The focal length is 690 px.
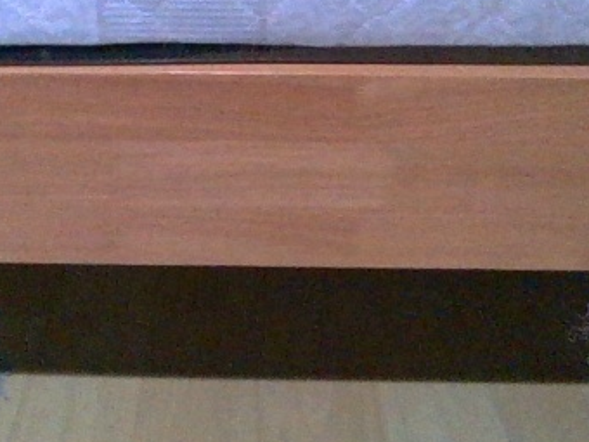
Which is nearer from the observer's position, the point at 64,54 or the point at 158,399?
the point at 64,54

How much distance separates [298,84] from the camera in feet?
1.498

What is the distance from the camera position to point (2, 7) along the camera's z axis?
1.452 ft

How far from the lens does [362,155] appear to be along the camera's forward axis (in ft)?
1.599

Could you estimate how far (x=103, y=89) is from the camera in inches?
17.66

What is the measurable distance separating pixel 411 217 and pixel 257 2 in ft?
0.634

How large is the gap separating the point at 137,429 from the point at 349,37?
0.465 meters

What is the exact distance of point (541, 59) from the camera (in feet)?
1.608

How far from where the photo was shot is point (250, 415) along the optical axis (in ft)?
2.433

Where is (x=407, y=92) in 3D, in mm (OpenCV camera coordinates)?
(75, -86, 463)

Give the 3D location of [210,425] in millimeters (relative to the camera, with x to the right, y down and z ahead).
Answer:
(-88, 212, 729)

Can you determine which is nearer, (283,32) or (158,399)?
(283,32)

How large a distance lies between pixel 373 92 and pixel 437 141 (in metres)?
0.060

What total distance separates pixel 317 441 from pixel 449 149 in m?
0.370

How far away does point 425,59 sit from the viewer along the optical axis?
48.1cm

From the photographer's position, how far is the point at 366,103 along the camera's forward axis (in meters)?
0.466

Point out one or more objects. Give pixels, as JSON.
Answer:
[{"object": "side rail", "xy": [233, 162]}]
